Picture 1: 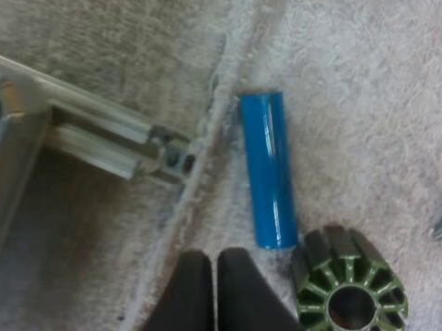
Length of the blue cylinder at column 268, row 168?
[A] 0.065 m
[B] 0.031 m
A
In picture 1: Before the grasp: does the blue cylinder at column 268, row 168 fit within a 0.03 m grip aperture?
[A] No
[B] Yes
B
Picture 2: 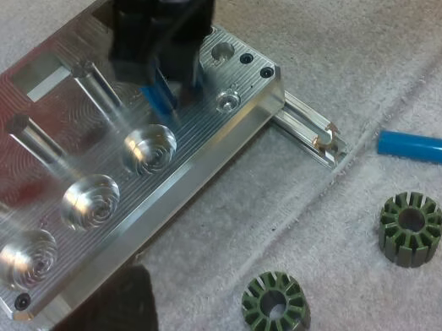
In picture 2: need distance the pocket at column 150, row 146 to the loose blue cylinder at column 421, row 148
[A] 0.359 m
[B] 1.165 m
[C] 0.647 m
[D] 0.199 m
D
